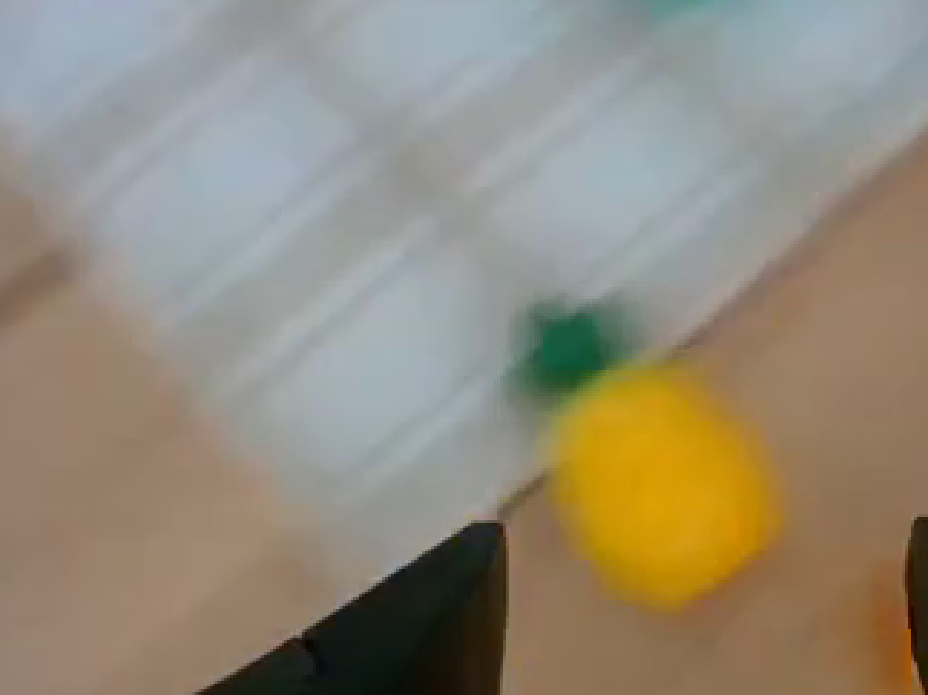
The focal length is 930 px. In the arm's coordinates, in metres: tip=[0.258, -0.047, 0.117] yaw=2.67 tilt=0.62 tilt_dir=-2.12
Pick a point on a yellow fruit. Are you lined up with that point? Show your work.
Yellow fruit: pixel (659, 481)
Where the gripper would land, going straight down: (618, 605)
Offset right in the picture ≈ 0.007 m
Offset up in the picture ≈ 0.025 m
Picture right, in the arm's axes = (cos(yaw), sin(yaw)) = (cos(2.67), sin(2.67)) = (-0.891, 0.454)
Picture up, in the arm's axes = (-sin(yaw), cos(yaw)) = (-0.454, -0.891)
Move = offset right × picture right + offset up × picture up = 0.007 × (-0.891, 0.454) + 0.025 × (-0.454, -0.891) = (-0.018, -0.019) m
Target = tip + move = (0.258, -0.047) + (-0.018, -0.019) = (0.240, -0.066) m
Length of the move = √((-0.018)² + (-0.019)²) = 0.026 m
Lined up (within 0.02 m)? 0.026 ≥ 0.02, so no
